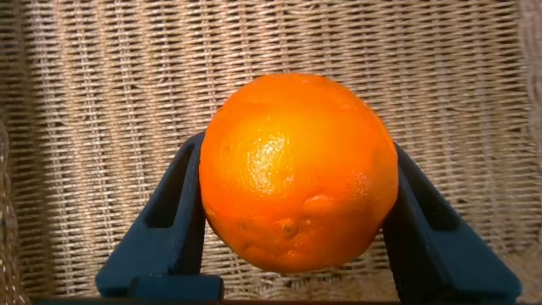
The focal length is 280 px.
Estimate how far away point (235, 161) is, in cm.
8.0
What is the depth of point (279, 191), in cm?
7.5
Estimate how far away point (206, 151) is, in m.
0.090
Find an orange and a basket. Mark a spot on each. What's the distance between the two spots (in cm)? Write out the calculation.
Orange: pixel (300, 176), depth ~ 7.5 cm
Basket: pixel (123, 70), depth ~ 19.9 cm
Difference in the image plane ~ 13.3 cm
Depth difference = 19.9 - 7.5 = 12.4 cm
Straight-line distance = sqrt(difference in the image plane**2 + depth difference**2) = sqrt(13.3**2 + 12.4**2) = 18.2 cm
